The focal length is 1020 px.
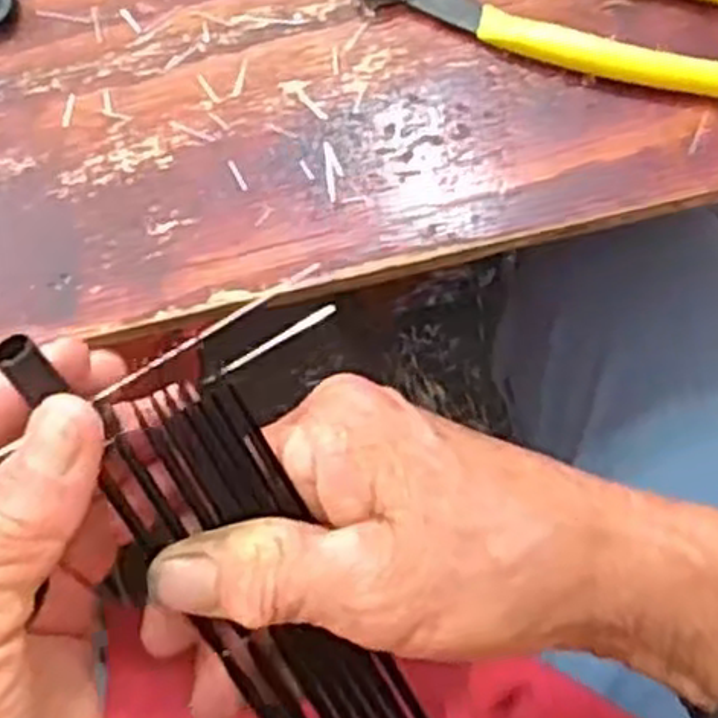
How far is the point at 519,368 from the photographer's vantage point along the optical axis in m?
0.532

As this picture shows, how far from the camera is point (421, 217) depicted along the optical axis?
35.1 centimetres

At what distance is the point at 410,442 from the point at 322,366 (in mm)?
800

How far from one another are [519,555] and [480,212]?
0.142 metres

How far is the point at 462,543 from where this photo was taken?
0.810 feet

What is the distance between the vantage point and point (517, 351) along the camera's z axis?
0.531 meters

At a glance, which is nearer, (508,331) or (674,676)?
(674,676)

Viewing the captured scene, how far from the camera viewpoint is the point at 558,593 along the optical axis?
0.823 feet

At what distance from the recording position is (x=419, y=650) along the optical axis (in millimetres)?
251

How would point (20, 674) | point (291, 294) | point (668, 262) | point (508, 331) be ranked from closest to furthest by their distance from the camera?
point (20, 674) → point (291, 294) → point (668, 262) → point (508, 331)

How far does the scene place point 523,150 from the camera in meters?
0.353

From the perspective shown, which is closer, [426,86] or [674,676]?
[674,676]

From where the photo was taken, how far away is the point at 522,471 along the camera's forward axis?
0.853ft

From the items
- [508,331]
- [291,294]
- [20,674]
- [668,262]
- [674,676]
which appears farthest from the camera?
[508,331]

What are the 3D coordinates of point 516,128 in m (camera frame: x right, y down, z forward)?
(0.056, -0.082, 0.355)

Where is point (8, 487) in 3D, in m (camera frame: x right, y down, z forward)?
(-0.079, 0.028, 0.243)

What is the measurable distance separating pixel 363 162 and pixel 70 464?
0.521 ft

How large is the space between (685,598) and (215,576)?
0.383 ft

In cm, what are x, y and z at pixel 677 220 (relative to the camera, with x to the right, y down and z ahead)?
(15.1, -6.5, 47.2)

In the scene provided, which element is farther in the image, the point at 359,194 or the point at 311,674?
the point at 359,194

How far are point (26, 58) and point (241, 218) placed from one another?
105mm

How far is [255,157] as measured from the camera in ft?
1.168

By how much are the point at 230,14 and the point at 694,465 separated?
26.8 cm
